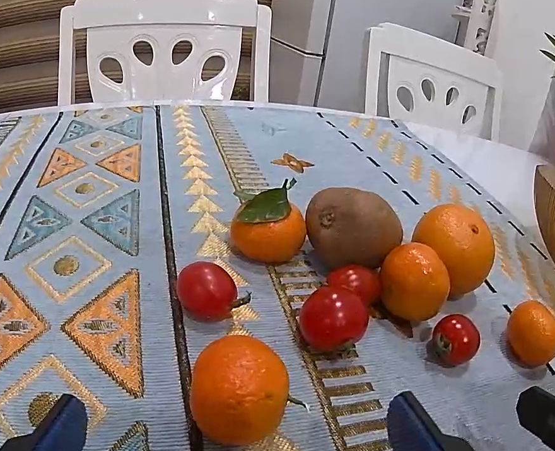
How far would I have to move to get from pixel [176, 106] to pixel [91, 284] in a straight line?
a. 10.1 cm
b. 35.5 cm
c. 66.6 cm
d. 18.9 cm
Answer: b
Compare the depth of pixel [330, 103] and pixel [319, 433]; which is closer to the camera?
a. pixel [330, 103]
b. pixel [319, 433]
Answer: b
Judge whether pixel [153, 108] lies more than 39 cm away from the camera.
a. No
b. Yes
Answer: b
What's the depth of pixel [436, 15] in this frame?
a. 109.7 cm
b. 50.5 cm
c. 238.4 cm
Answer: a
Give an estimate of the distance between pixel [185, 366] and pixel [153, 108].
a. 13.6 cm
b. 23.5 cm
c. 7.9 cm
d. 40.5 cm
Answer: d
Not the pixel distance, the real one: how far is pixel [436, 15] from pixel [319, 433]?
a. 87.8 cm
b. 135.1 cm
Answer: b
